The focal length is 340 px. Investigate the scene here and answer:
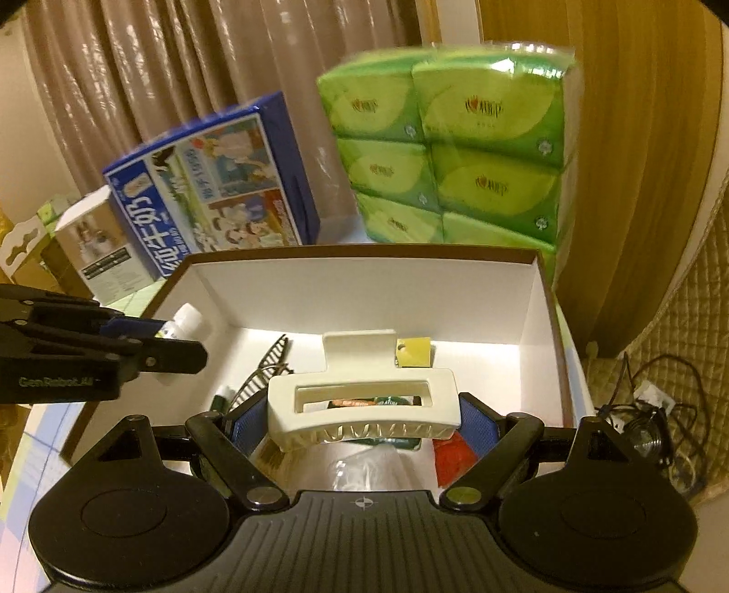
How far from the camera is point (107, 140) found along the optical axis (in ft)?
3.787

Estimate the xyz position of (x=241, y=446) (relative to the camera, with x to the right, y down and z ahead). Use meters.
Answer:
(-0.039, 0.043, 0.102)

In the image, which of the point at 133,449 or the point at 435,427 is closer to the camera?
the point at 133,449

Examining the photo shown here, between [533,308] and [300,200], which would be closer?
[533,308]

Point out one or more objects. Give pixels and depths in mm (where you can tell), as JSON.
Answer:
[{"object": "red packet", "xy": [449, 459], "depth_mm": 238}, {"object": "black comb-like clip", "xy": [264, 370]}]

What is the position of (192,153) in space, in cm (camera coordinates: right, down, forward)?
(-21.0, -20.2, 35.5)

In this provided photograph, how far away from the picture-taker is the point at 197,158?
36.0 cm

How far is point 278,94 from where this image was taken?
1.184 ft

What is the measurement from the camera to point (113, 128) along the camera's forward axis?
107.3 centimetres

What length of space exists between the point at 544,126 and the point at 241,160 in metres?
0.328

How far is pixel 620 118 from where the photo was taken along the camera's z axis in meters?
0.343

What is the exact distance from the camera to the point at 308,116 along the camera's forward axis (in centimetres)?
114.0

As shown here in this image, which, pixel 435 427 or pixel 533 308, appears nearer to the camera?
pixel 435 427

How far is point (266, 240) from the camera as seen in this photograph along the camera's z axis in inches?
17.83

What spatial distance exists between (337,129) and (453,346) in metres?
0.273

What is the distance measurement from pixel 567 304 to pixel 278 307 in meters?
0.604

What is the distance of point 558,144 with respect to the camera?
0.204m

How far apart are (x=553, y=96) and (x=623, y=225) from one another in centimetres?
46.4
